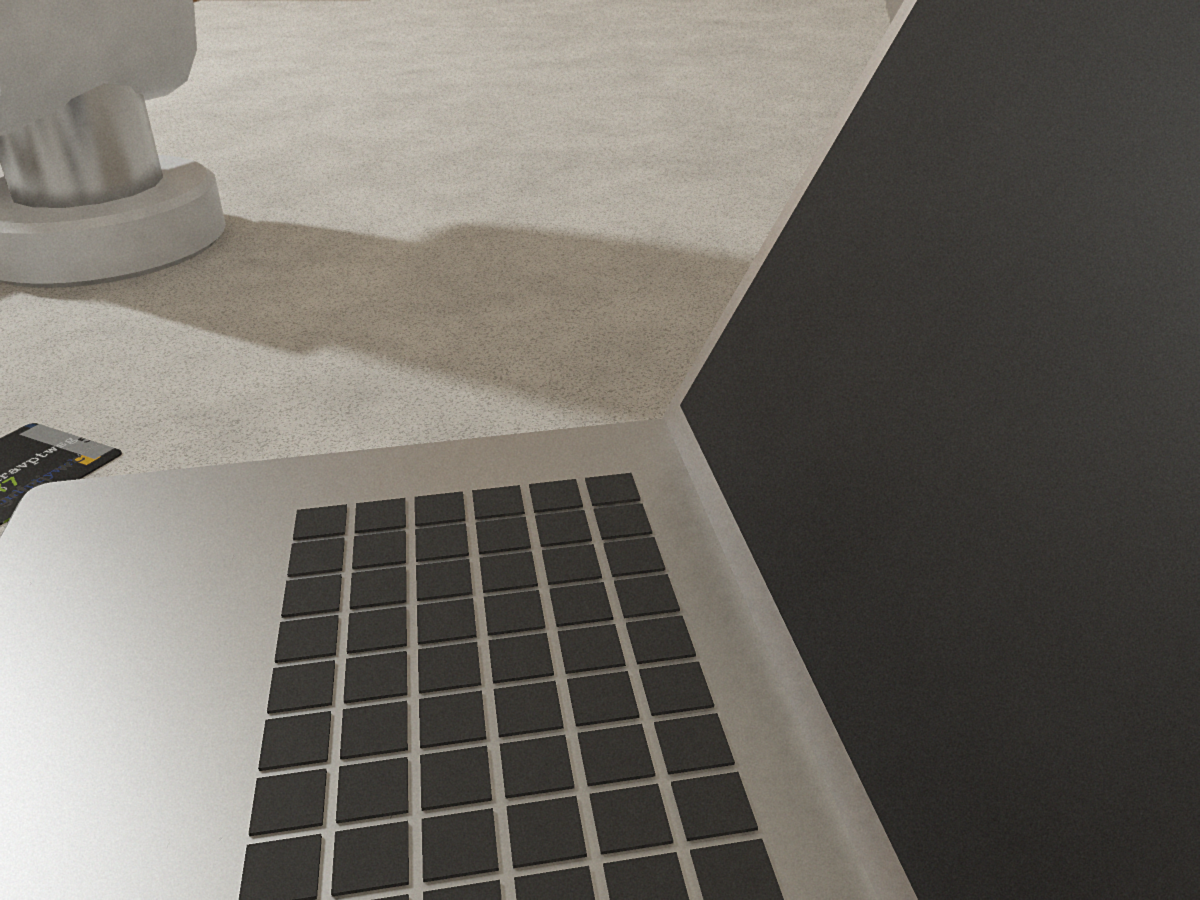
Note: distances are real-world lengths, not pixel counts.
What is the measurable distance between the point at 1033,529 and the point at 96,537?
27.7cm

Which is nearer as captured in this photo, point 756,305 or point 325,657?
point 325,657

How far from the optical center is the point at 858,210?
31.3 centimetres

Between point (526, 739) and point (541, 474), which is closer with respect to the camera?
point (526, 739)

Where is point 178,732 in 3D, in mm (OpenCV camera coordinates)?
(-105, 70, 262)

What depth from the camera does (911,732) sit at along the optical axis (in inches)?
8.77

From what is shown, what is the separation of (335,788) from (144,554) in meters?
0.123

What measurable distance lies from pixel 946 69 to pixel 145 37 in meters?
0.428

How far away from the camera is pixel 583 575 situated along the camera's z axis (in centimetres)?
31.0

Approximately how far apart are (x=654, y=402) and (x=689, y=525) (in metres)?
0.105

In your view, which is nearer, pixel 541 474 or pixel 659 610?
pixel 659 610

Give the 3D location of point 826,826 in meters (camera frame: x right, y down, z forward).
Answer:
(0.050, 0.083, 0.232)

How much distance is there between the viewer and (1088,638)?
190 millimetres

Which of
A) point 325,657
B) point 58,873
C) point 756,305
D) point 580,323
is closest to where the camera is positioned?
point 58,873

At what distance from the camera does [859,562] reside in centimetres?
25.8

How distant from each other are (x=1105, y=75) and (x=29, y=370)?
0.437 metres

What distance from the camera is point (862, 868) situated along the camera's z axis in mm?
223

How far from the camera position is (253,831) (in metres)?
0.234

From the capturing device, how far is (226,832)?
0.235 m

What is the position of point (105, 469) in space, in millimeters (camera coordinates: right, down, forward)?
(-185, 7, 394)

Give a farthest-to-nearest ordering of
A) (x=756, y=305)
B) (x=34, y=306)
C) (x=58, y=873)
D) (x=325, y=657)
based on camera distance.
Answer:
(x=34, y=306), (x=756, y=305), (x=325, y=657), (x=58, y=873)

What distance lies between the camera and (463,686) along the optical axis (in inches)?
10.72

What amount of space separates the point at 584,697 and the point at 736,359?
13.6 centimetres
